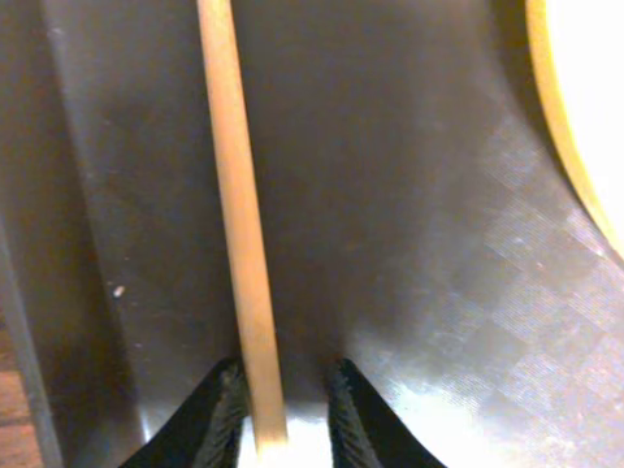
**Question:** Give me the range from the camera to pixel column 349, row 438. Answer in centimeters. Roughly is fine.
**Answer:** 7 centimeters

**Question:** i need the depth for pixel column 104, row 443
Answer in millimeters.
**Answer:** 95 millimeters

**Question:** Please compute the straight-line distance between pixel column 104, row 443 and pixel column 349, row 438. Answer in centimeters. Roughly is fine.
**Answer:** 6 centimeters

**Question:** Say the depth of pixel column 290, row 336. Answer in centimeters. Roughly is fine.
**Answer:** 10 centimeters

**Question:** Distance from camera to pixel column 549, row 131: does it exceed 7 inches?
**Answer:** no

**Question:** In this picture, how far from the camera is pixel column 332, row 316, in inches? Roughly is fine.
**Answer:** 4 inches

